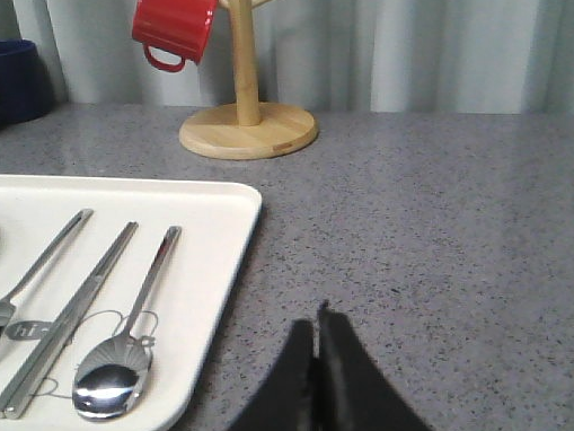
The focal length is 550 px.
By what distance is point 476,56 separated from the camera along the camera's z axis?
63.1cm

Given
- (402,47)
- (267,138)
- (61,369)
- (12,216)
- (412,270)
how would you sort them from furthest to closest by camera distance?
(402,47) > (267,138) > (12,216) > (412,270) > (61,369)

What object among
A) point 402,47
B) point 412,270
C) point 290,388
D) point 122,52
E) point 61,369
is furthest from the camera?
point 122,52

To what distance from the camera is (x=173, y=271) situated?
0.390m

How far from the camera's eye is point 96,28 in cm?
69.1

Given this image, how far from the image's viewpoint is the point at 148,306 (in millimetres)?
359

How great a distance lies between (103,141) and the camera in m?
0.605

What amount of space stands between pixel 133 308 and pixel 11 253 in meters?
0.132

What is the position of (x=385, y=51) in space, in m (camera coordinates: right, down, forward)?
(0.113, -0.188, 0.631)

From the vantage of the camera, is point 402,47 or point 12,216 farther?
point 402,47

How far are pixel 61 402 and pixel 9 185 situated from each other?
0.899ft

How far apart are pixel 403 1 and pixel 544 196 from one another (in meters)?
0.269

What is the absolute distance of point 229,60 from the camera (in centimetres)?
67.7

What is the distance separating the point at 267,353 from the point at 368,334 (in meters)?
0.060

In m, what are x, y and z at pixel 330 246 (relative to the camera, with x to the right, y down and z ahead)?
(0.033, 0.023, 0.412)

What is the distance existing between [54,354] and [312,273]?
0.165 meters

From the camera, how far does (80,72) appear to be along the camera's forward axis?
71.1 cm

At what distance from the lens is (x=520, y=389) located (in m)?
0.287

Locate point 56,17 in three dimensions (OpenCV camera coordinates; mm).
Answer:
(-274, -236, 676)

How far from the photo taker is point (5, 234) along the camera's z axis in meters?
0.438

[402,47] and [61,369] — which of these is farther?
[402,47]

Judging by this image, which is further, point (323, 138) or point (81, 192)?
point (323, 138)

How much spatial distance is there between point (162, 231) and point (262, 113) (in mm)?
246
